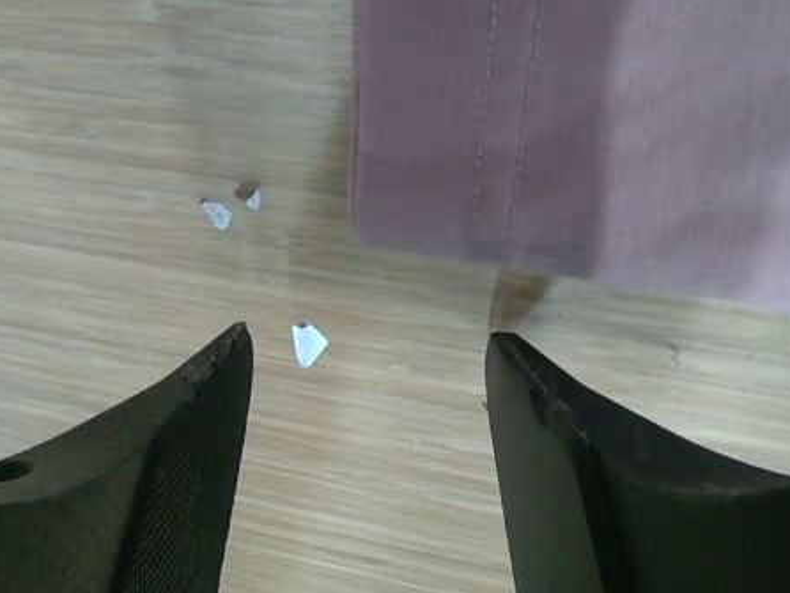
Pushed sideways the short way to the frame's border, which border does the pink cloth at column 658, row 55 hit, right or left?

Right.

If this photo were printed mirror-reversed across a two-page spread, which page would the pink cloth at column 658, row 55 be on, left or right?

Left.

